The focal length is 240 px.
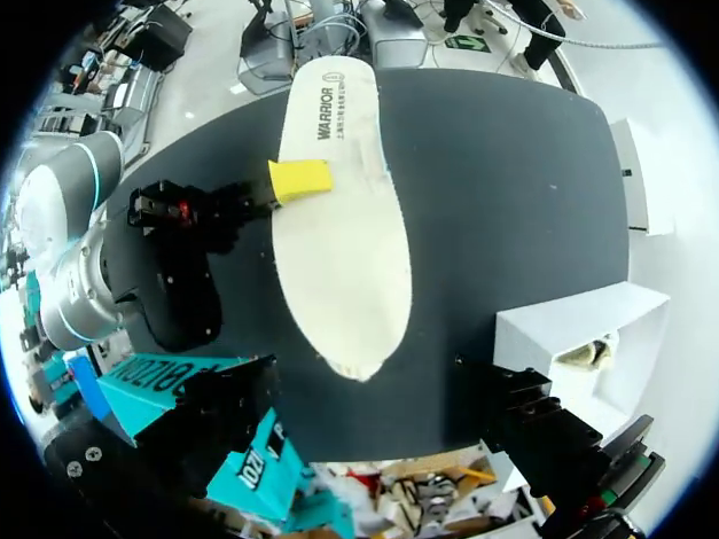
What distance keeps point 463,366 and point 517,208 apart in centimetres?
29.4

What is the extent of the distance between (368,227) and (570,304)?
35.0 centimetres

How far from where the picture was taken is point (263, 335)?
1.126 ft

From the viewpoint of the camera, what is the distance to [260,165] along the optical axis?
302 mm

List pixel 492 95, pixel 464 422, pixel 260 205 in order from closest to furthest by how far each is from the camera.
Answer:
pixel 260 205 → pixel 492 95 → pixel 464 422

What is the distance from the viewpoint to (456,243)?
0.990ft

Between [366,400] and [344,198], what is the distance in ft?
1.071

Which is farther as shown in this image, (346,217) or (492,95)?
(492,95)

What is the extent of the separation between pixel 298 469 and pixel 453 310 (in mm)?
448

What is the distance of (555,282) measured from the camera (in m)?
0.296

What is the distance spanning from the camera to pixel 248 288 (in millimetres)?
332

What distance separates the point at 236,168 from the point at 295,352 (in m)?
0.292

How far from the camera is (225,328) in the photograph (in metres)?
0.347

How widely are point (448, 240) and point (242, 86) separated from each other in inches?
53.89

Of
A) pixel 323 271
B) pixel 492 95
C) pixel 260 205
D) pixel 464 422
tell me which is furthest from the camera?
pixel 464 422

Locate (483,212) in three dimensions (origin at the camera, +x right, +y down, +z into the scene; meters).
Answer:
(0.167, -0.078, 0.291)

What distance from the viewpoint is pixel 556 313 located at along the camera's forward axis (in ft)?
0.833

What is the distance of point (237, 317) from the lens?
341 millimetres

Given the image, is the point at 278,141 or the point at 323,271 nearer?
the point at 323,271

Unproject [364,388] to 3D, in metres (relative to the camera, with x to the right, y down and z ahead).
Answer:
(0.006, 0.184, 0.346)

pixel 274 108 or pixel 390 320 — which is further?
pixel 274 108

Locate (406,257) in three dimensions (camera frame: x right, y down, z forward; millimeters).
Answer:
(29, -8, 149)

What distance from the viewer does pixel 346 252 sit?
5.83 inches
